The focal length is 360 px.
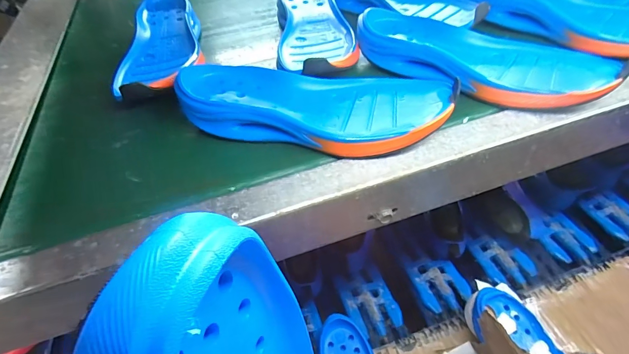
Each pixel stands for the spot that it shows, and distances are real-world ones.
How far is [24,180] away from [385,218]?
35.9cm

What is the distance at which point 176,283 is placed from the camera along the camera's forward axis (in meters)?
0.096

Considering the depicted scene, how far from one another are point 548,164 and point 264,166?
31.0cm

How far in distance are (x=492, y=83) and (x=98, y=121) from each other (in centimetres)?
43.3

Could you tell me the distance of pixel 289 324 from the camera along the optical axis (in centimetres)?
16.8

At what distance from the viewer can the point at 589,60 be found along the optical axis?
1.236 ft

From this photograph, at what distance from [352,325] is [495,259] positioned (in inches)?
12.99

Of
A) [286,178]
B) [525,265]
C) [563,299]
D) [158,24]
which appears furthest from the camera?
[525,265]

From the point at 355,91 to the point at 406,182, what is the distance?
4.60 inches

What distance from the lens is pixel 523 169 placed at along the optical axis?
38.3cm

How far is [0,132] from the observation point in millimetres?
399

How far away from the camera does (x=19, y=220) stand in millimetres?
322

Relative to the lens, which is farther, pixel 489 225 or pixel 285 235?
pixel 489 225

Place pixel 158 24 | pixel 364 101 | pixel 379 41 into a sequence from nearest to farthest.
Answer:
1. pixel 364 101
2. pixel 379 41
3. pixel 158 24

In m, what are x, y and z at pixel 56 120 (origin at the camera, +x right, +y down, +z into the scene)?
(-0.297, -0.065, 0.409)

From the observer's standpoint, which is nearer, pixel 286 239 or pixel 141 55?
pixel 286 239

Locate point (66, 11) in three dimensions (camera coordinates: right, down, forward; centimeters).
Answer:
(-43.1, -28.9, 62.1)

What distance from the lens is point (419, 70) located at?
408 mm

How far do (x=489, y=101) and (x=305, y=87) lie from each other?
19.4cm

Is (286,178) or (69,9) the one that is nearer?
(286,178)

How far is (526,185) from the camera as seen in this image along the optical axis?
0.747 meters

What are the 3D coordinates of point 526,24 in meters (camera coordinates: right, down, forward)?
(0.279, -0.202, 0.470)

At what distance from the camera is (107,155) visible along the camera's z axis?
0.368m
